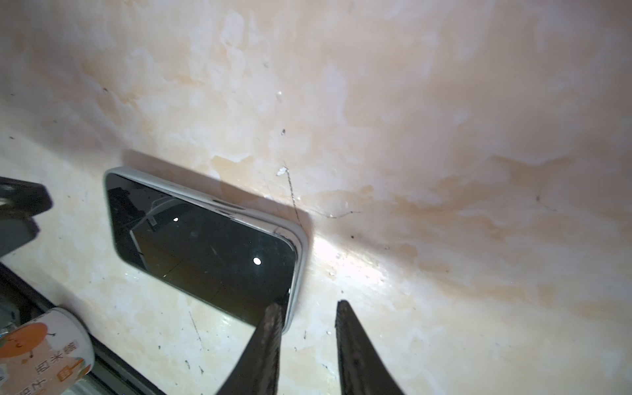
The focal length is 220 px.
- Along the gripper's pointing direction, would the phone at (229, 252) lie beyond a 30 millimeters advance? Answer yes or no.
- Yes.
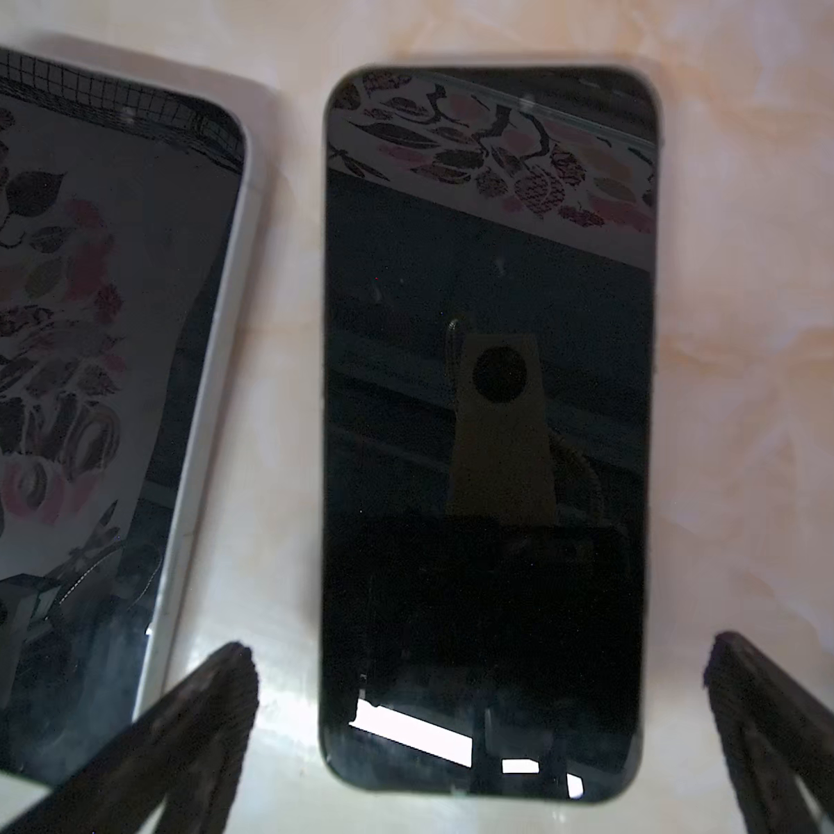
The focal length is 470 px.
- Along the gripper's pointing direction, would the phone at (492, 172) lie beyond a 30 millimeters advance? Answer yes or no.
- Yes.
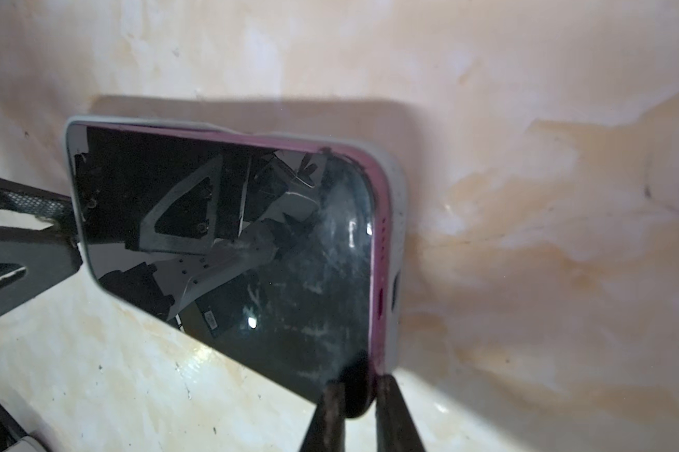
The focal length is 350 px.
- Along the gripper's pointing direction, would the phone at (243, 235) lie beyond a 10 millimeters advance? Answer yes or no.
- Yes.
